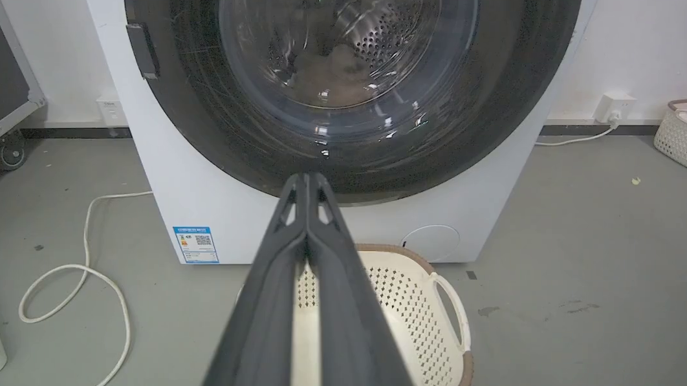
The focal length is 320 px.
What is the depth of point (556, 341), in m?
0.547
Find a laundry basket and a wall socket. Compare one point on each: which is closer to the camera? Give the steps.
Laundry basket: pixel (406, 282), depth ≈ 54.0 cm
Wall socket: pixel (616, 101), depth ≈ 99.6 cm
Depths: 54.0 < 99.6
Closer: laundry basket
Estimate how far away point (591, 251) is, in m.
0.703
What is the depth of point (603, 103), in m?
1.026
